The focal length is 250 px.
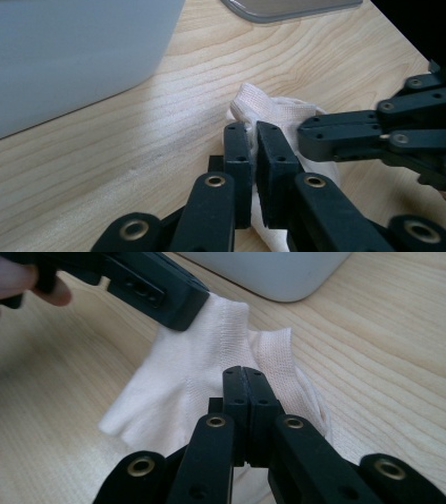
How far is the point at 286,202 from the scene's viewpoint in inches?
3.00

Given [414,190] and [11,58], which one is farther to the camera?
[414,190]

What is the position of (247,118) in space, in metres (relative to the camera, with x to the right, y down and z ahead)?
(0.013, -0.004, 0.131)

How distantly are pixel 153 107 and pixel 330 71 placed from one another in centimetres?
19.6

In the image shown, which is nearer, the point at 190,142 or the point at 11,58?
the point at 11,58

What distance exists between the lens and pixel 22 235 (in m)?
0.098

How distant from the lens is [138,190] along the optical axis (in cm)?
12.4

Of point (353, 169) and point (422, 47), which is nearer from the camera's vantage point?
point (353, 169)

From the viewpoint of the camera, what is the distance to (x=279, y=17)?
0.261 meters

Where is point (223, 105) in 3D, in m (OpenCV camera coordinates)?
(0.000, -0.015, 0.174)

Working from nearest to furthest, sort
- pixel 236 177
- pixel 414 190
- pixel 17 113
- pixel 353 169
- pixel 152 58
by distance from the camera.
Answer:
pixel 236 177
pixel 17 113
pixel 152 58
pixel 353 169
pixel 414 190

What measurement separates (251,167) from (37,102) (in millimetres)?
91

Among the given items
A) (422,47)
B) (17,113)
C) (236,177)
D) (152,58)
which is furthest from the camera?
(422,47)

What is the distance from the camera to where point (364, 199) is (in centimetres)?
18.9

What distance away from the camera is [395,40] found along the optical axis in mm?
393

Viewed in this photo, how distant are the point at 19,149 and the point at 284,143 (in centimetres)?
11.6

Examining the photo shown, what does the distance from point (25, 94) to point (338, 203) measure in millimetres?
112

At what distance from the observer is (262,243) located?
0.131 meters

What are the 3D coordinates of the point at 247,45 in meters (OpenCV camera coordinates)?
(0.021, -0.071, 0.218)

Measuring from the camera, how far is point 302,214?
0.063 m

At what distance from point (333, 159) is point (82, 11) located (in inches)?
5.02

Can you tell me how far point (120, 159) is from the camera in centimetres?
12.7

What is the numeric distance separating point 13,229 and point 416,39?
23.39 inches
